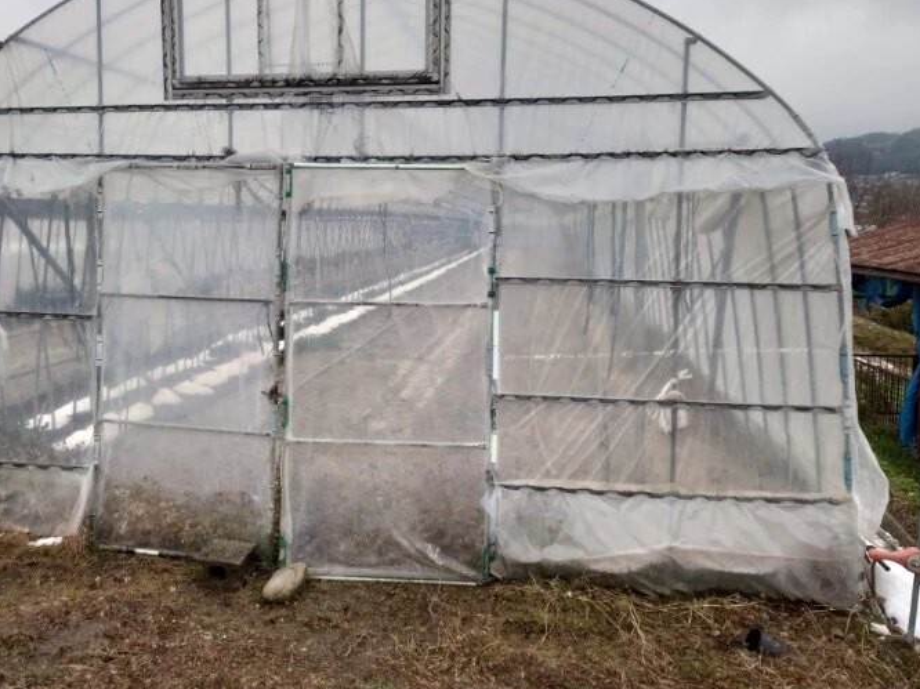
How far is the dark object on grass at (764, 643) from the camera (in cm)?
443.8
